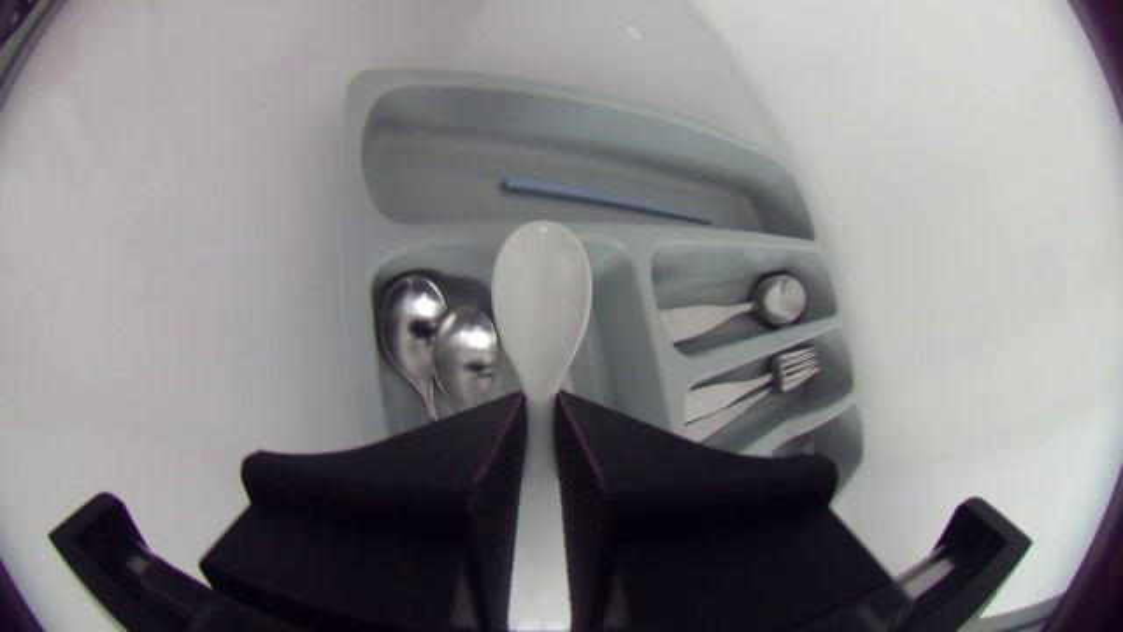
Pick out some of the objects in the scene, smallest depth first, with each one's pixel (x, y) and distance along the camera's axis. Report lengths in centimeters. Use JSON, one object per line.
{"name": "silver metal spoon", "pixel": [413, 311], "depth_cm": 13.9}
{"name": "silver metal spoon", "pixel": [465, 348], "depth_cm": 14.8}
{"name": "gray cutlery tray", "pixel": [425, 157], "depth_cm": 18.4}
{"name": "blue chopstick", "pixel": [511, 185], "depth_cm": 20.3}
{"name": "silver metal fork", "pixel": [790, 369], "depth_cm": 27.2}
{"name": "silver metal spoon", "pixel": [779, 299], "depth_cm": 28.0}

